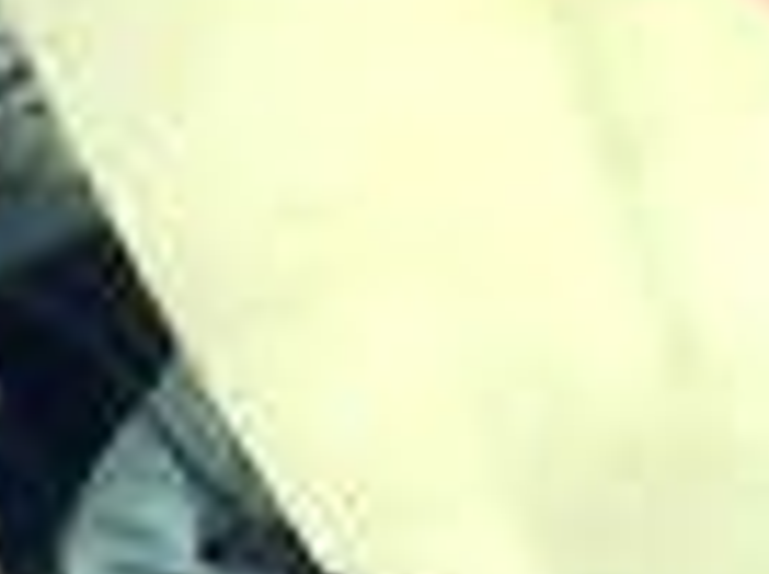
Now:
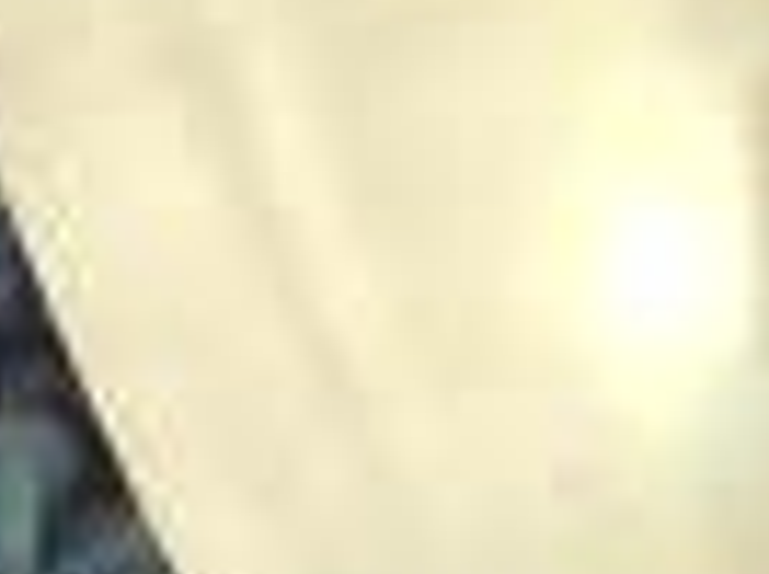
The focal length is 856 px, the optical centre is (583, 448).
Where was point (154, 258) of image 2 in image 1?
out of view
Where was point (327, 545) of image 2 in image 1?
[134, 72]
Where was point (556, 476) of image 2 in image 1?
out of view
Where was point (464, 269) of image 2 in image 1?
out of view
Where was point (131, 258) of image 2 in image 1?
out of view
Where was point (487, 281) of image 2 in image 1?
out of view
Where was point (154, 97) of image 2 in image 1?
out of view
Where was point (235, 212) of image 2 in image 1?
out of view
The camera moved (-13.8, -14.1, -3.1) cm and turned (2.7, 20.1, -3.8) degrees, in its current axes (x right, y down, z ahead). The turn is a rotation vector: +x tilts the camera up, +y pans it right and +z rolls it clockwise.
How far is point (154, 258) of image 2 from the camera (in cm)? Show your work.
Same point in image 1: out of view, so can't triangulate
Estimated depth ≈ 18.4 cm
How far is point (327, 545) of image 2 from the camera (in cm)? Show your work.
Same point in image 1: (134, 72)
Lens distortion: too large to triangulate
Estimated depth ≈ 20.8 cm
